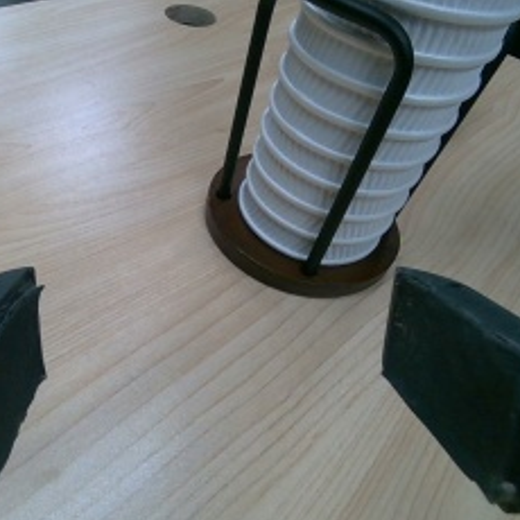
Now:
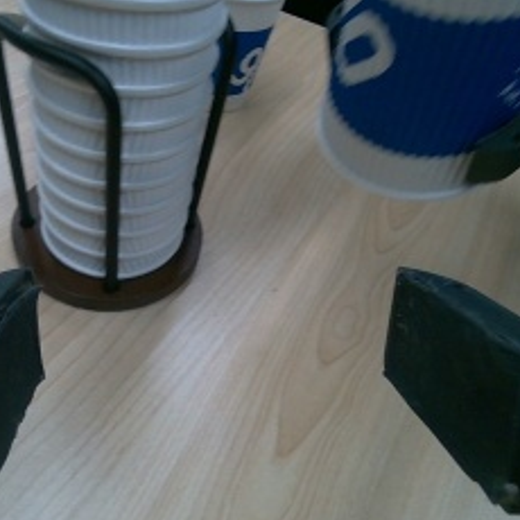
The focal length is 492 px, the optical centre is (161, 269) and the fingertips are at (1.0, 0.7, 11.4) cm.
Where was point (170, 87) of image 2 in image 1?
[460, 60]
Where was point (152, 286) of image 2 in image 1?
[349, 277]
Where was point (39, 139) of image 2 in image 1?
[286, 102]
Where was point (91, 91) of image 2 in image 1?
[381, 53]
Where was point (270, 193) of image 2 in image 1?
[462, 211]
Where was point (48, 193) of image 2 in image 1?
[271, 161]
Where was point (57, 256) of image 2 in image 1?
[255, 230]
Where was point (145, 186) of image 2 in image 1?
[390, 167]
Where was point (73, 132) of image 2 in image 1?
[337, 97]
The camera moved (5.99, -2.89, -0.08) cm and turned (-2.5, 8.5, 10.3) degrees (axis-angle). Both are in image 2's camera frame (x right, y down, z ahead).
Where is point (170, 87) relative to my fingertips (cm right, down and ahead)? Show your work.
Match in image 1: (460, 60)
Lens distortion: small
Corrected for the turn = (460, 60) rotated by (2.5, -8.5, -10.3) degrees = (332, 8)
Disparity in x = 332 - 170 = 162 px
Pixels from centre = 332 - 161 = 171 px
Depth = (focal length * move right - pixels from centre * move ahead) / disparity = (492 * 5.99 - 171 * (-0.08)) / 162 = (2947.08 - (-13.68)) / 162 = 2960.76 / 162 = 18.3 cm
Right of the camera = (x - centre x) * depth / focal length = (170 - 161) * 18.3 / 492 = 0.3 cm
Down from the camera = (y - centre y) * depth / focal length = (87 - 269) * 18.3 / 492 = -6.8 cm
Offset = (right, down, depth) - fingertips = (0.3, -6.8, 18.3) - (1.0, 0.7, 11.4) = (-0.7, -7.5, 6.9) cm
Between the fingers? no
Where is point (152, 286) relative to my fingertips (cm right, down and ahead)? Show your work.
Match in image 1: (349, 277)
Lens distortion: small
Corrected for the turn = (349, 277) rotated by (2.5, -8.5, -10.3) degrees = (266, 230)
Disparity in x = 266 - 152 = 114 px
Pixels from centre = 266 - 161 = 105 px
Depth = (focal length * move right - pixels from centre * move ahead) / disparity = (492 * 5.99 - 105 * (-0.08)) / 114 = (2947.08 - (-8.4)) / 114 = 2955.48 / 114 = 25.9 cm
Right of the camera = (x - centre x) * depth / focal length = (152 - 161) * 25.9 / 492 = -0.5 cm
Down from the camera = (y - centre y) * depth / focal length = (286 - 269) * 25.9 / 492 = 0.9 cm
Offset = (right, down, depth) - fingertips = (-0.5, 0.9, 25.9) - (1.0, 0.7, 11.4) = (-1.5, 0.2, 14.5) cm
Between the fingers? no
